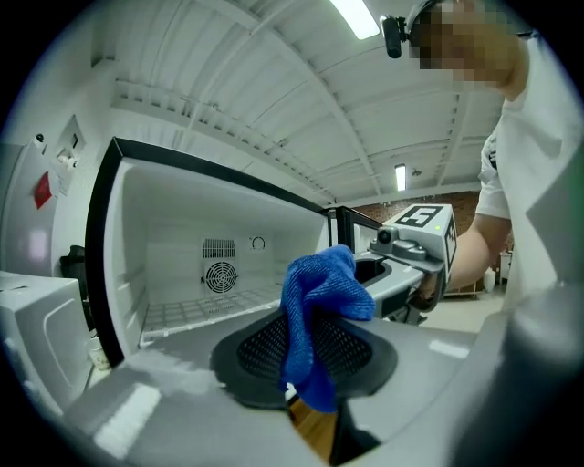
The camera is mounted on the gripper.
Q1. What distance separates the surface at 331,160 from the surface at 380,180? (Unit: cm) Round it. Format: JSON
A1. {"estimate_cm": 143}

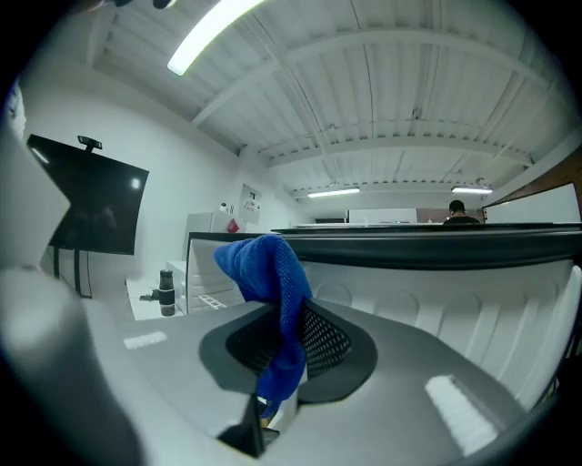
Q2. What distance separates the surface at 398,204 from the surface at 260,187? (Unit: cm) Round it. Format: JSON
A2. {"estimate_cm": 322}

